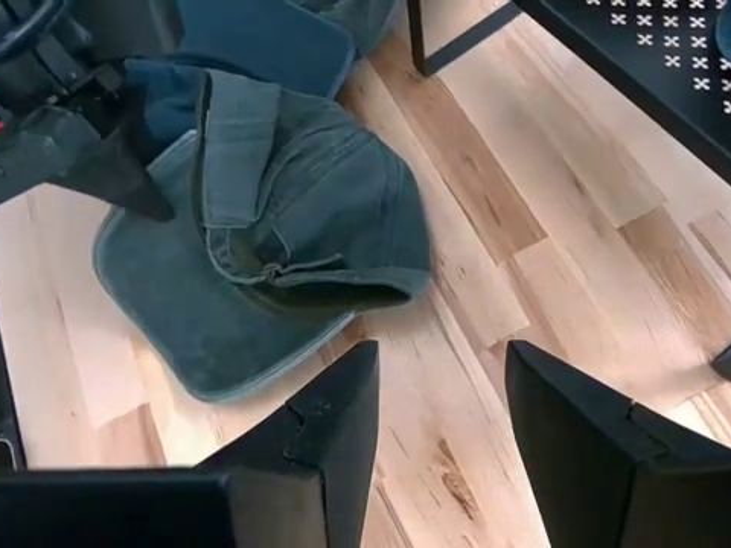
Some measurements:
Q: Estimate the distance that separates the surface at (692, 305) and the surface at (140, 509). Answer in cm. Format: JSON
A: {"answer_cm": 36.4}
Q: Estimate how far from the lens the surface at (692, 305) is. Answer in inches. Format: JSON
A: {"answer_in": 12.3}
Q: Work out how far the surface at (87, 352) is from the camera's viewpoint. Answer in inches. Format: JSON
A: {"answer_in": 15.1}
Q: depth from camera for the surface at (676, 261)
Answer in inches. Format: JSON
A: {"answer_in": 12.8}
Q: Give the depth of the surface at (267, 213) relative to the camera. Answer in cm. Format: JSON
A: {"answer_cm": 35.5}
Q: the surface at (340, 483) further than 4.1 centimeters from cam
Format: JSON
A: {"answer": true}
